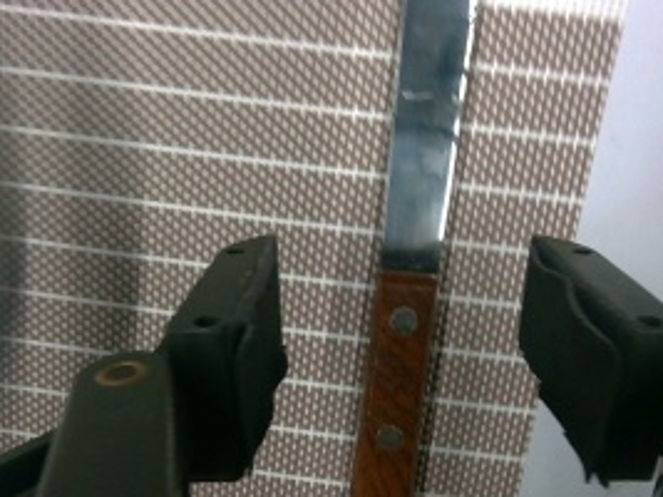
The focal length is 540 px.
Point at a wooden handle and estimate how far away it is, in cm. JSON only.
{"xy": [391, 421], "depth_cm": 12.4}
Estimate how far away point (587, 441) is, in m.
0.079
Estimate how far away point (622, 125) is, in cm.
11.4
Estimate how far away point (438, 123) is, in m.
0.113
